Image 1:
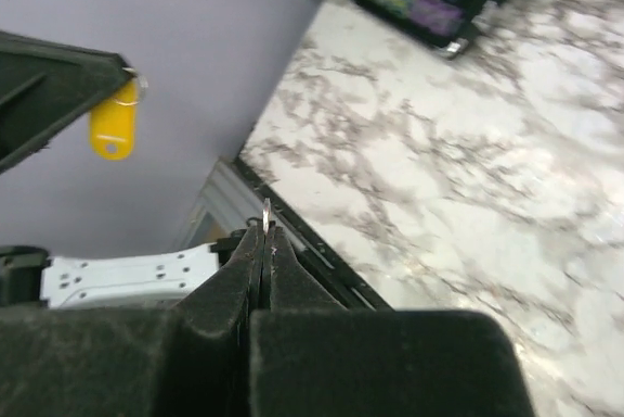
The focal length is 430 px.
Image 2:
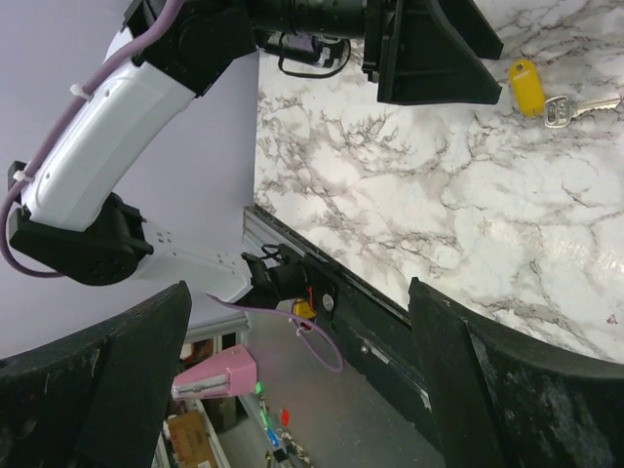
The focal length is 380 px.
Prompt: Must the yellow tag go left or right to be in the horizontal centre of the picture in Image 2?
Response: Left

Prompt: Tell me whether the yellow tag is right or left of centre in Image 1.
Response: Left

